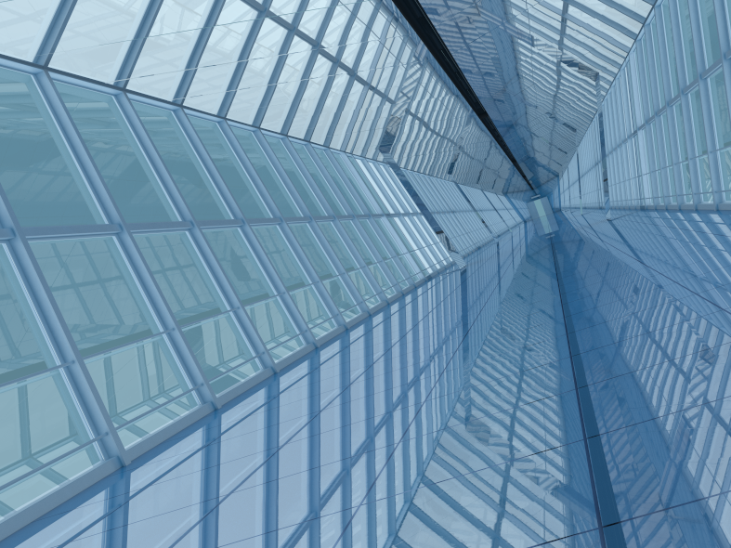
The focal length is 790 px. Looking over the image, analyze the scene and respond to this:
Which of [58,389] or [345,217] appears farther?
[58,389]

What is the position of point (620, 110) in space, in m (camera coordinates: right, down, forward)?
(7.87, -4.80, 24.01)

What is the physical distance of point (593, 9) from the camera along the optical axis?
14341 mm

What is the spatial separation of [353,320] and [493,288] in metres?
3.65

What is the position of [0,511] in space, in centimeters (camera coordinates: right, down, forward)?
(-1692, 1030, 4262)

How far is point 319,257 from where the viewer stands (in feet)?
102

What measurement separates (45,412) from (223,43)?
34.5 m

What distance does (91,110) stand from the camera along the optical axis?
39.4m

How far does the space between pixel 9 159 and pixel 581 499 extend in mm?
43771

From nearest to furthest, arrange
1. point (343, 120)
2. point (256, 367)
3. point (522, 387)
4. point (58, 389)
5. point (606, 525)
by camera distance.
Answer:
point (606, 525), point (522, 387), point (343, 120), point (256, 367), point (58, 389)

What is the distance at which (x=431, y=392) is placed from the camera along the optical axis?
605cm

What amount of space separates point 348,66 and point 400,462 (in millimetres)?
8439

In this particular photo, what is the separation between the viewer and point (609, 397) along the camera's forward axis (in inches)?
165

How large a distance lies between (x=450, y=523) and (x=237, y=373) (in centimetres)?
2924

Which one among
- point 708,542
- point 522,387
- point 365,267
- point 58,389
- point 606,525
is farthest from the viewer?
point 58,389

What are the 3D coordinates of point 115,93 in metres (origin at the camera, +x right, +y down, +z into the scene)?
(-3.79, -2.61, 11.78)

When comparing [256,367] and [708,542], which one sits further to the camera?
[256,367]

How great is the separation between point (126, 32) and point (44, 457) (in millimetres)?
35826

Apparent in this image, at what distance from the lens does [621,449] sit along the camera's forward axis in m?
3.40

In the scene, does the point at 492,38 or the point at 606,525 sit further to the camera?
the point at 492,38

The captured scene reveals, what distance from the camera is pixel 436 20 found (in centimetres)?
984

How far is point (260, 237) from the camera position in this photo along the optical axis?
3122 cm

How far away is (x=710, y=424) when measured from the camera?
10.9 ft
